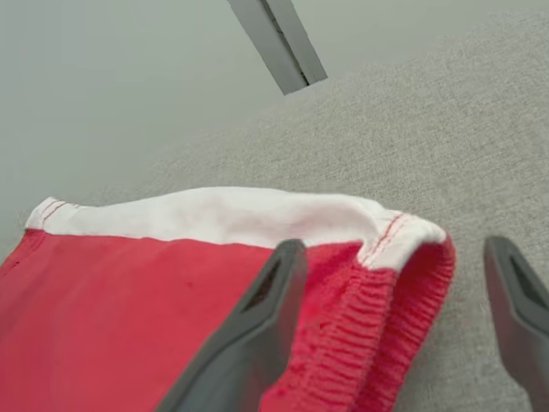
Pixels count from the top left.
Can you tell how far the point at (384, 33) is from the camera in millimeters? Leave out the unit.
Answer: 623
For this image, determine the depth of the point at (184, 387). Use millimeters. Leave out the unit.
Answer: 73
Work out whether the point at (397, 401) or the point at (437, 210) is the more distant one.
Answer: point at (437, 210)
Tell me how far it is between the point at (130, 327) and the point at (213, 254). Use millimeters. Leave out the unit.
Answer: 45
Determine the additional camera distance of the point at (10, 243) over the point at (213, 254). Use millimeters. Leave out the unit.
Answer: 194
What's the camera's distance to the point at (130, 327) in millimeters? Leave out the unit.
Answer: 206
Not the pixel distance, the real one: how far is the point at (184, 387) from the point at (437, 210) in millimeters? Leave out the unit.
Answer: 136
